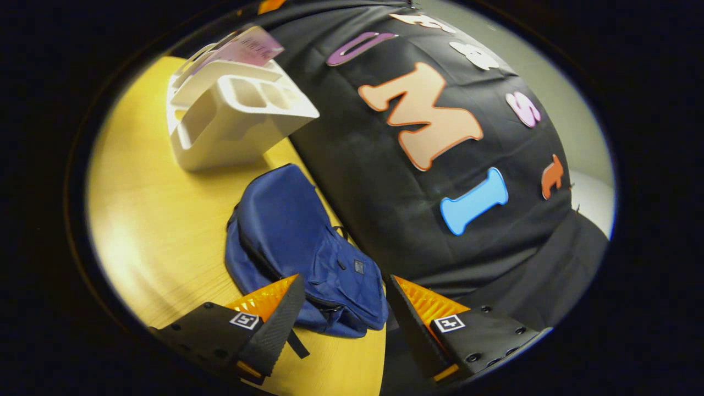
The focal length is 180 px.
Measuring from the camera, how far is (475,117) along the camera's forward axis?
1.409 ft

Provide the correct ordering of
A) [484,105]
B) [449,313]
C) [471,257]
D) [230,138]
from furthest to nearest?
[471,257]
[484,105]
[230,138]
[449,313]

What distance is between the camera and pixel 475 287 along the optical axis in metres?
0.568

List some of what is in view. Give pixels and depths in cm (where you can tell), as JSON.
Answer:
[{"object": "yellow table", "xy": [148, 220]}, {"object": "bookshelf", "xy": [231, 113], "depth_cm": 14.1}, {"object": "pink book", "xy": [247, 49]}, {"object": "blue schoolbag", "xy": [299, 247]}]

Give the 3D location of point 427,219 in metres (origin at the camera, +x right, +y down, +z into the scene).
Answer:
(0.250, 0.062, 0.553)

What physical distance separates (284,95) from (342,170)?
33.8cm

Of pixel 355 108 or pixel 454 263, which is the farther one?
pixel 454 263

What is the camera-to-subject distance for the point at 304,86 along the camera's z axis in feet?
1.704

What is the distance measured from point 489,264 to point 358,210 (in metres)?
0.629

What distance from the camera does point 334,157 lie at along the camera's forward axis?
56.8 cm

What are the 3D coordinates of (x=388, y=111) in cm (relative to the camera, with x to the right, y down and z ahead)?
(11.4, -32.8, 47.9)

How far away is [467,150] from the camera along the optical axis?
47.4 cm

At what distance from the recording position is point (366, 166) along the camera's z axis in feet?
1.812

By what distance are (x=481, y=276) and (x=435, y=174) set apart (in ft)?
1.812

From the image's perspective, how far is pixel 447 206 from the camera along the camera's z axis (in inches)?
20.87

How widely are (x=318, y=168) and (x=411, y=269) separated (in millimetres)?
544

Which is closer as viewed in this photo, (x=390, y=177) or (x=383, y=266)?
(x=390, y=177)

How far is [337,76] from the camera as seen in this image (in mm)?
476
